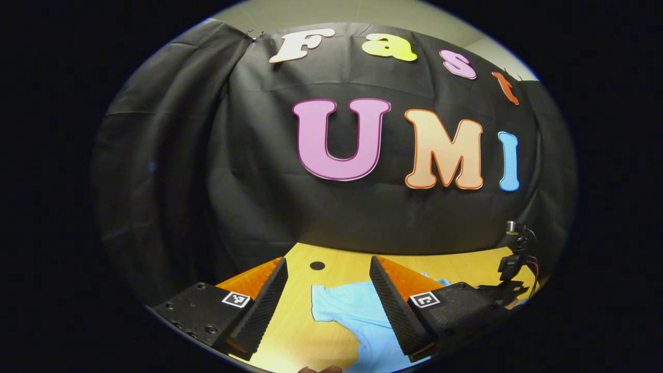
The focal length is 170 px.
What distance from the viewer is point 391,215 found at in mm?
528

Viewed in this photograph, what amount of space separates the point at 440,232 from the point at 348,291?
391 mm

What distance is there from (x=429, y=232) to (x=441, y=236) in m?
0.058

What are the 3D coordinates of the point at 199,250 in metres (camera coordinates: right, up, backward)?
(-0.580, -0.310, -0.501)

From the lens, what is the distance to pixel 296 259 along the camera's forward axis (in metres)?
0.528

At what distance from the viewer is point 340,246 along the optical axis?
0.609 meters

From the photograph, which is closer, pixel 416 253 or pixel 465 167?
pixel 465 167

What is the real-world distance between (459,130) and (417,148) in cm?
20.4

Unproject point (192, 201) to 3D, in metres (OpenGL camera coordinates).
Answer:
(-0.548, -0.056, -0.483)

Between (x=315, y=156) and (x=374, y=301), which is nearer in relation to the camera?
(x=374, y=301)

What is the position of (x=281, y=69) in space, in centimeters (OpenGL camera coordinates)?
(-20.0, 54.2, -47.5)

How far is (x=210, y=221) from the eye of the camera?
23.07 inches

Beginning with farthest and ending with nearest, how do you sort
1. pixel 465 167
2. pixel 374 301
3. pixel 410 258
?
pixel 410 258, pixel 465 167, pixel 374 301

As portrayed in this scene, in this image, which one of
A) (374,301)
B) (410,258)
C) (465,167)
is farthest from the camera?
(410,258)

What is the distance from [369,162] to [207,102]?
27.25 inches

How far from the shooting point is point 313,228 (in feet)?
1.991

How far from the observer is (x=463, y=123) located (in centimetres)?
40.2

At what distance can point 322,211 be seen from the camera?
57.7 centimetres

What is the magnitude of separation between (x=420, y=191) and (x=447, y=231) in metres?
0.217

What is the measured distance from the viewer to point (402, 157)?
18.84 inches

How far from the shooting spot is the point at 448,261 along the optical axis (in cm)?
45.7

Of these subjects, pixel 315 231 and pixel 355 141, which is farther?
pixel 315 231

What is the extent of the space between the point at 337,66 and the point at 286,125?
0.326 meters
